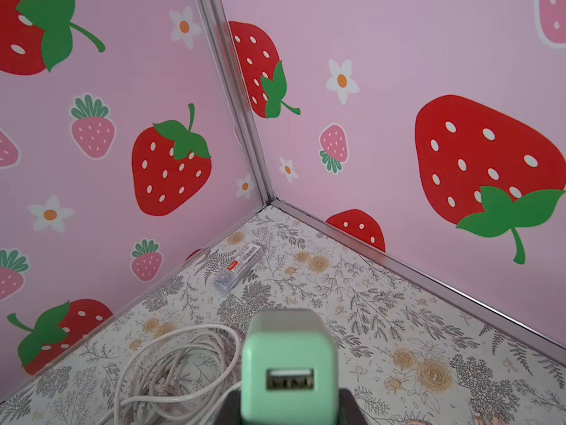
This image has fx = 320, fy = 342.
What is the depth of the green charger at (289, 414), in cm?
7.9
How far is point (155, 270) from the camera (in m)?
0.714
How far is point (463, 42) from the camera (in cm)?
33.6
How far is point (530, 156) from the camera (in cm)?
34.4
